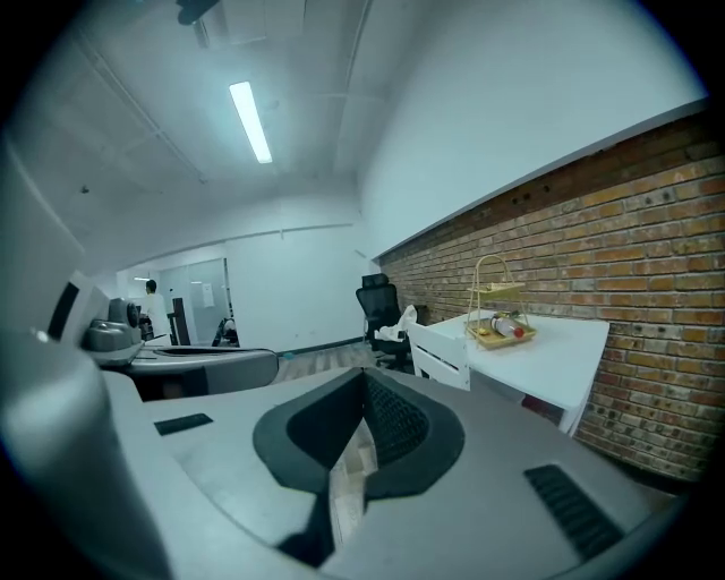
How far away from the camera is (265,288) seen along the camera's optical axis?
257.7 cm

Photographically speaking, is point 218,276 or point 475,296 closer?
point 475,296

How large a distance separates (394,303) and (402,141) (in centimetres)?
167.5

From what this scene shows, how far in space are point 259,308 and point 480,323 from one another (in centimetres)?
291.5

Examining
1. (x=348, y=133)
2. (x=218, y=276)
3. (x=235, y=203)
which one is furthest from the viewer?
(x=218, y=276)

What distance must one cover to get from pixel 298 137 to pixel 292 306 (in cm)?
250.9

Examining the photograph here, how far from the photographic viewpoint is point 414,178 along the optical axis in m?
1.293

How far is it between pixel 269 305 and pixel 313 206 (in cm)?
179.8

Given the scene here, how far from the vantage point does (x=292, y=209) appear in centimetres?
264.2

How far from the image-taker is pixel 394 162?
1516 millimetres

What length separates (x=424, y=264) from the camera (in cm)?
163.3

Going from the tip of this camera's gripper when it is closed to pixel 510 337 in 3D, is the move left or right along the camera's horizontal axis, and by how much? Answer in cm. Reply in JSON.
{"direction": "right", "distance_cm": 51.0}

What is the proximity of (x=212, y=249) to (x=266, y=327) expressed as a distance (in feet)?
11.459

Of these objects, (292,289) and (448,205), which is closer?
(448,205)

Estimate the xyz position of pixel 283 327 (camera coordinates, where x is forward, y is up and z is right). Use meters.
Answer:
(2.634, -0.664, -1.324)

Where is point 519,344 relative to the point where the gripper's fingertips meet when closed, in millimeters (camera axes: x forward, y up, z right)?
(373, -153, 559)

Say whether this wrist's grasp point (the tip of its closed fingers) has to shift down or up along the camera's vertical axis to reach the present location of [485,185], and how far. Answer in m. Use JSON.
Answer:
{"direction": "up", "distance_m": 0.589}

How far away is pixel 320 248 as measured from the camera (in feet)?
9.069

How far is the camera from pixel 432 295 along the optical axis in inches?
62.25

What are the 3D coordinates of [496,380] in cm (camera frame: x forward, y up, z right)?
(36.9, -25.2, 35.7)

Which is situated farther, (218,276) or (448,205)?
(218,276)

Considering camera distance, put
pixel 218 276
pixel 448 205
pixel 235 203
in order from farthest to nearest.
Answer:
1. pixel 218 276
2. pixel 235 203
3. pixel 448 205

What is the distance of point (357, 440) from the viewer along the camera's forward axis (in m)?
0.949

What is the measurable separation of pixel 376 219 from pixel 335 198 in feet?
3.441

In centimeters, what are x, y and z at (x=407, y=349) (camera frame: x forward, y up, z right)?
(146.4, -55.3, 37.6)

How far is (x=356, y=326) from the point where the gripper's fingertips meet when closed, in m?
2.871

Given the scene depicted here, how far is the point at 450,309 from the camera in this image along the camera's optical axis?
4.484 ft
